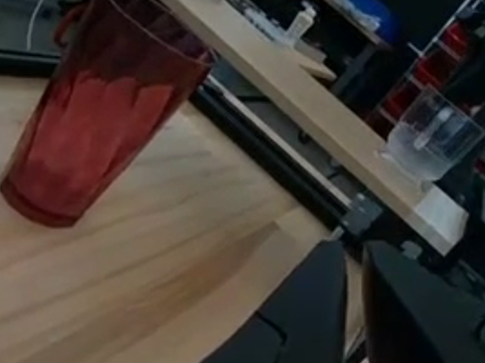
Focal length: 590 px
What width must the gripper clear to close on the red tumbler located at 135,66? 7.3 centimetres
